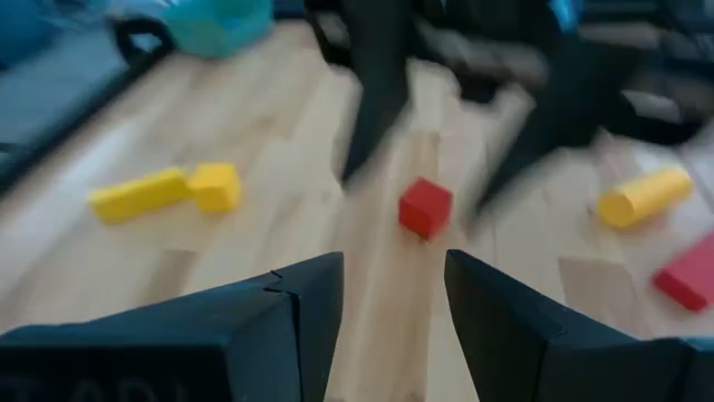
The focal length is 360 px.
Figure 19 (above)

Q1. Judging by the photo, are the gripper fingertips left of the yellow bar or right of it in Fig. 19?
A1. Right

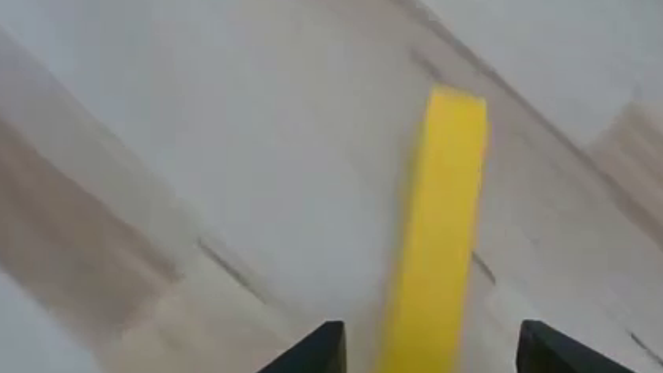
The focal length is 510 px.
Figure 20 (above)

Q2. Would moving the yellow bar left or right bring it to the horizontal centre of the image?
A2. Left

